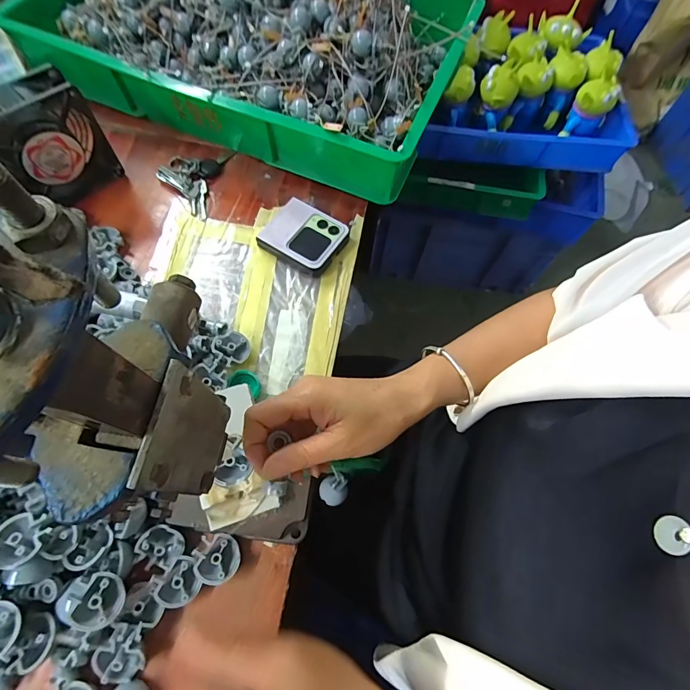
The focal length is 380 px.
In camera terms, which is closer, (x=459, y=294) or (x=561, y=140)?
(x=561, y=140)

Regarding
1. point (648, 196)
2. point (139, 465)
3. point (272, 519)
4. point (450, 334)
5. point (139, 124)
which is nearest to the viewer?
point (139, 465)

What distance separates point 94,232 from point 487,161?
78.4 cm

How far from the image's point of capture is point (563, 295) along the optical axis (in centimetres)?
34.2

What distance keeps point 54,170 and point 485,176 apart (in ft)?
2.538

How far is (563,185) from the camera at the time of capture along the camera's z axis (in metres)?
1.087

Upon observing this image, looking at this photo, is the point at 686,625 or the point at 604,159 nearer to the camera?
the point at 686,625

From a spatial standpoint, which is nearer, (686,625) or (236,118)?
(686,625)

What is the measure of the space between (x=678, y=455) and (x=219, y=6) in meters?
0.664

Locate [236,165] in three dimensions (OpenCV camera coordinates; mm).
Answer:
(-149, -248, 526)

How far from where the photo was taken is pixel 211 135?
1.723 ft

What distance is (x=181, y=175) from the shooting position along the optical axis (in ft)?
1.619

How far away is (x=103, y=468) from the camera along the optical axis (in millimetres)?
142

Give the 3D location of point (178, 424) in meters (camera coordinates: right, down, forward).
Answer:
(-0.073, 0.035, 0.168)

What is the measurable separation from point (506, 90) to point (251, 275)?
2.382 feet

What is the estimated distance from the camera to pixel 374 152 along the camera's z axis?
41.8cm

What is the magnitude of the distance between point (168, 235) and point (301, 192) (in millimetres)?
178

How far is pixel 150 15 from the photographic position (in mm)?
545

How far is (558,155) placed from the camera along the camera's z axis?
82.1 cm

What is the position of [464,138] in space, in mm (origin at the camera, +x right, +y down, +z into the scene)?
(245, -424, 783)

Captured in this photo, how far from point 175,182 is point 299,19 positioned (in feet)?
0.842

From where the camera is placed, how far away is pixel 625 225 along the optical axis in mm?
1588

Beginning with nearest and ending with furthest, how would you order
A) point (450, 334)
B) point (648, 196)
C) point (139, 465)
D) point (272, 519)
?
point (139, 465) → point (272, 519) → point (450, 334) → point (648, 196)
